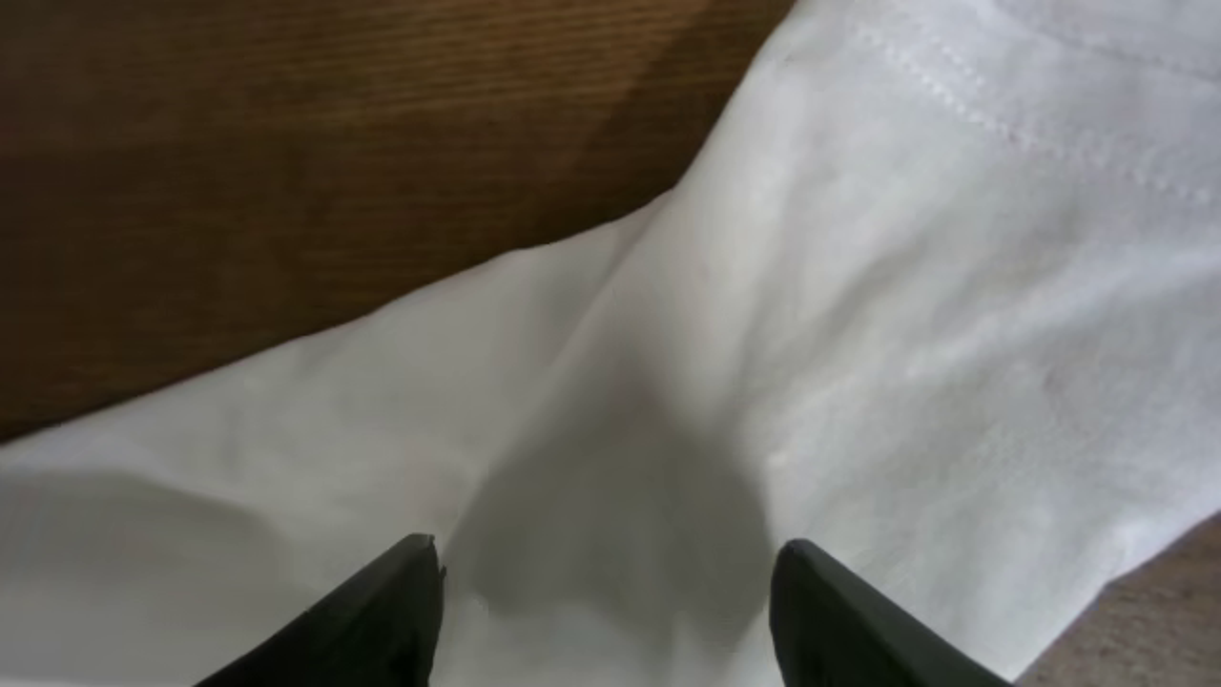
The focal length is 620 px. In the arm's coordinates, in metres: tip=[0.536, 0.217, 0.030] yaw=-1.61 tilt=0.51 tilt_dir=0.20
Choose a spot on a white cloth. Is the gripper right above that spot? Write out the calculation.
White cloth: pixel (867, 353)
Where the gripper would land: (617, 538)
Offset right in the picture ≈ 0.046 m
Offset up in the picture ≈ 0.035 m
Picture right, in the arm's axes = (cos(yaw), sin(yaw)) = (cos(-1.61), sin(-1.61)) = (-0.039, -0.999)
Picture up, in the arm's axes = (-sin(yaw), cos(yaw)) = (0.999, -0.039)
Move = offset right × picture right + offset up × picture up = 0.046 × (-0.039, -0.999) + 0.035 × (0.999, -0.039) = (0.033, -0.047) m
Target = tip + move = (0.536, 0.217) + (0.033, -0.047) = (0.569, 0.170) m
Length of the move = √(0.033² + (-0.047)²) = 0.057 m
Lined up (within 0.02 m)? 0.057 ≥ 0.02, so no
